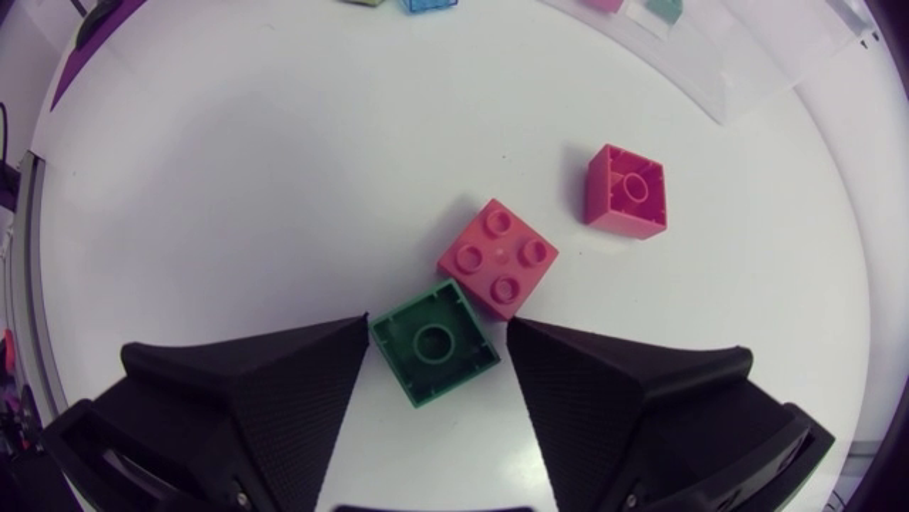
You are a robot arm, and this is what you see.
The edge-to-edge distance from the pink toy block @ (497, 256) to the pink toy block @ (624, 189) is 1.0 in.
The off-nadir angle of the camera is 13°.
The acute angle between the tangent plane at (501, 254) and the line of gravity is 90°.
